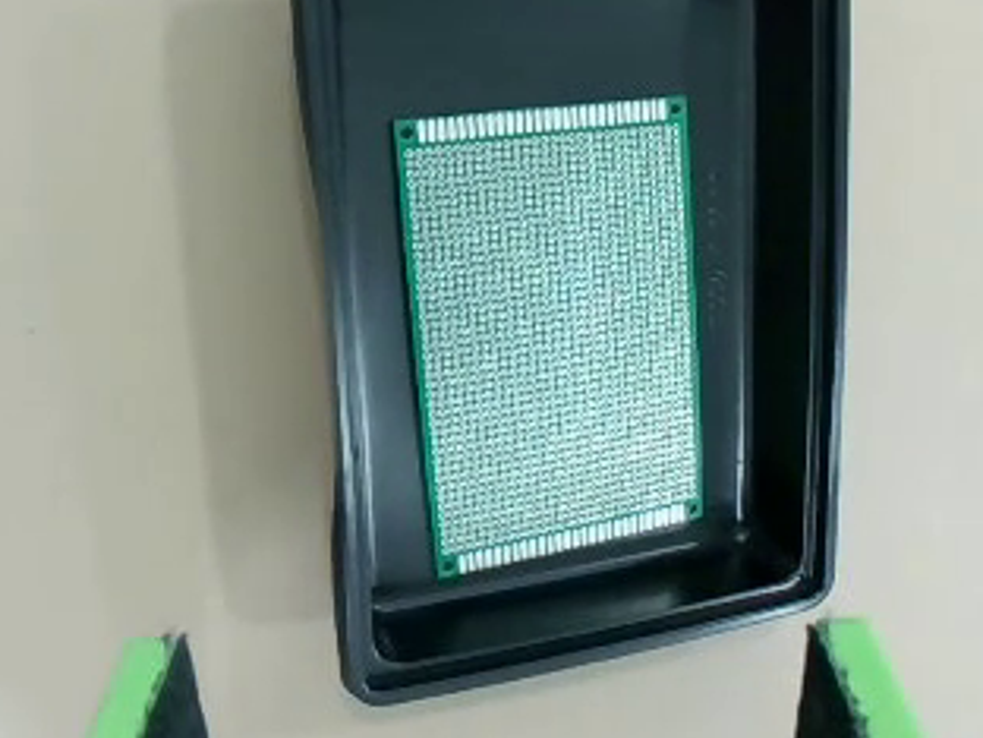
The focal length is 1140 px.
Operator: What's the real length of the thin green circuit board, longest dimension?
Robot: 12.0 cm
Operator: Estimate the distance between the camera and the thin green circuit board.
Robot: 28.8 cm
